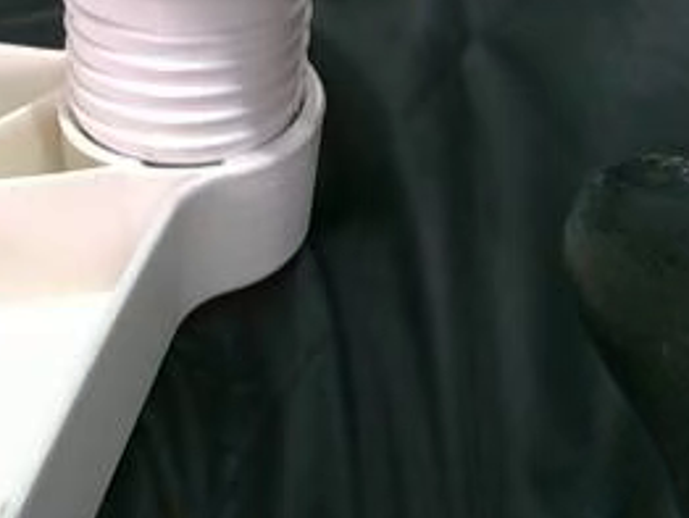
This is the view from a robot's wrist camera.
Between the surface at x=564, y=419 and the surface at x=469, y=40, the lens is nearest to the surface at x=564, y=419.
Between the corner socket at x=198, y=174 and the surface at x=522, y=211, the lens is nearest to the corner socket at x=198, y=174.
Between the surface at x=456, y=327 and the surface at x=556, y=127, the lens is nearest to the surface at x=456, y=327.
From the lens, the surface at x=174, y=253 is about 0.205 meters away.
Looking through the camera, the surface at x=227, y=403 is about 0.201 meters away.
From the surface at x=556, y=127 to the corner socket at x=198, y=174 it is 0.102 meters.
